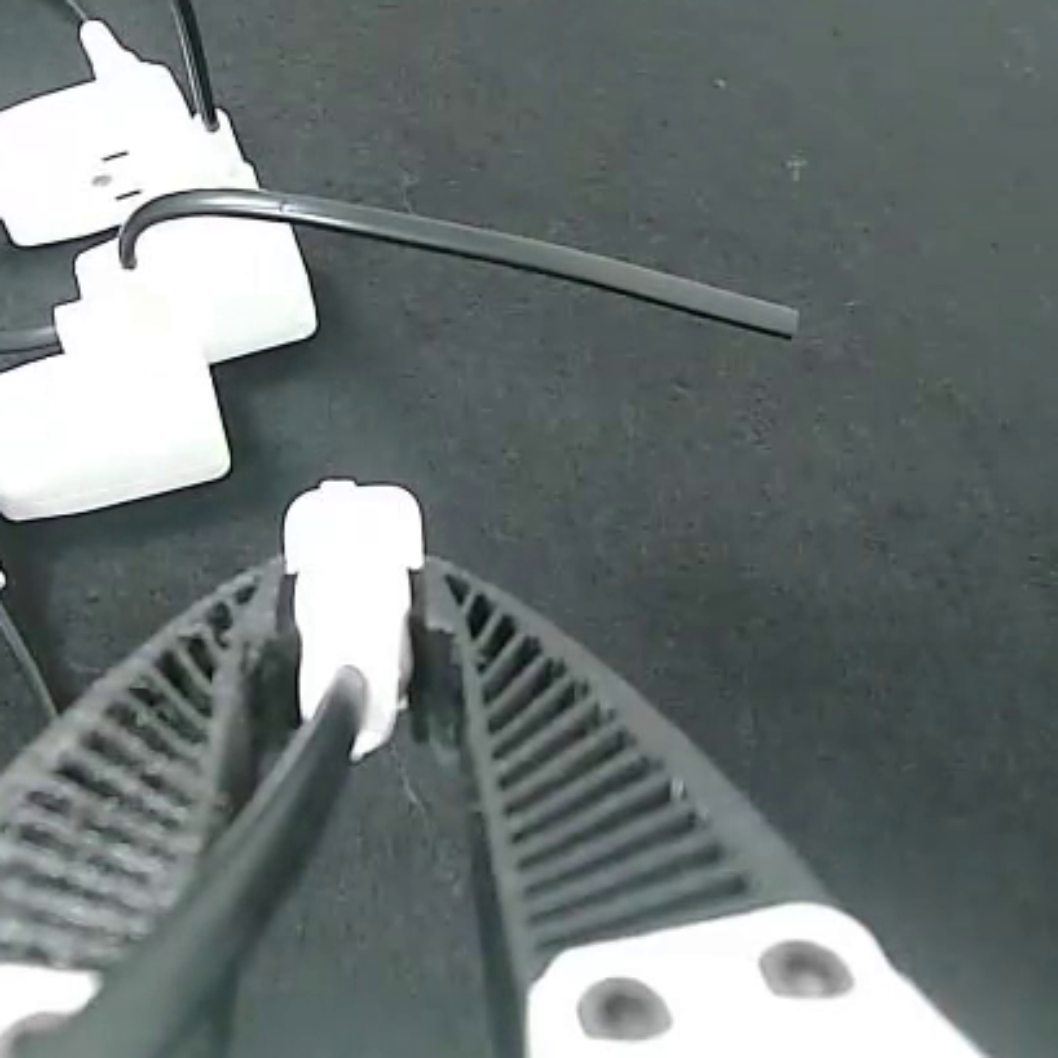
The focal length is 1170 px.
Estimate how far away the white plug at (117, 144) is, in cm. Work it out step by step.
Physical span ≈ 5.3 cm
Opposite edges: (13, 240), (178, 88)
Span in pixels = √((178 − 13)² + (240 − 88)²) = 224 px
Distance from the camera = focal length × physical span / span in pixels = 1170 × 5.3 / 224 = 27.7 cm
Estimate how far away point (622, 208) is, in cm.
28.8
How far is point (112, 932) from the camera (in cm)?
8.1
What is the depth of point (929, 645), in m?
0.23
